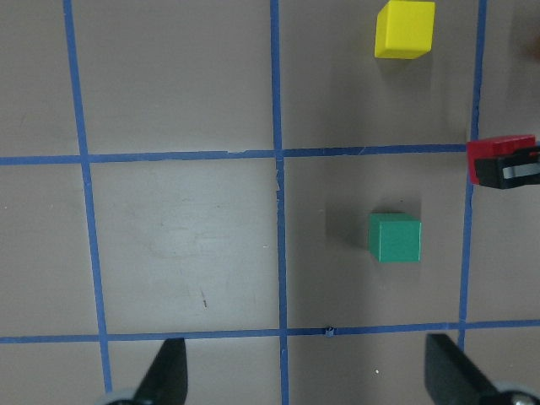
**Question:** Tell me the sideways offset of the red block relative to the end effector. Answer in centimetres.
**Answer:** right 21.9 cm

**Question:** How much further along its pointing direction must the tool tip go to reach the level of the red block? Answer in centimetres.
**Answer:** around 25.1 cm

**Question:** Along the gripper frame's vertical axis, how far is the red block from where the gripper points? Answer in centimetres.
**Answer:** up 9.0 cm

